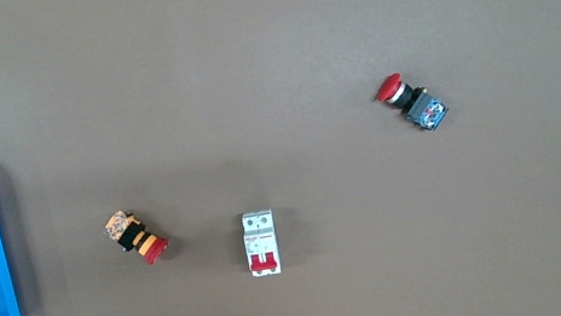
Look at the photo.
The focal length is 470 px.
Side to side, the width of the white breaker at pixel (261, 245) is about 3.8 centimetres.
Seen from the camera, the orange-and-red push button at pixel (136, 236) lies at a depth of 59.5 centimetres.
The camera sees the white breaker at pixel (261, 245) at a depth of 55.1 centimetres.
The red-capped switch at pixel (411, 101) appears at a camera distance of 55.4 centimetres.
